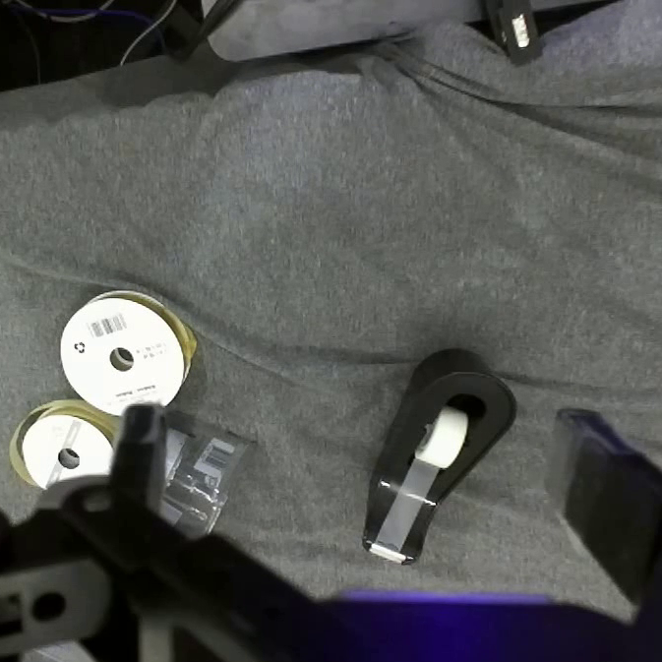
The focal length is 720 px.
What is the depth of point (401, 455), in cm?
52.9
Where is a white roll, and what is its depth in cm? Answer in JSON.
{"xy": [441, 446], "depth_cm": 50.6}
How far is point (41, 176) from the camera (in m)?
0.542
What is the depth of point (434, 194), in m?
0.495
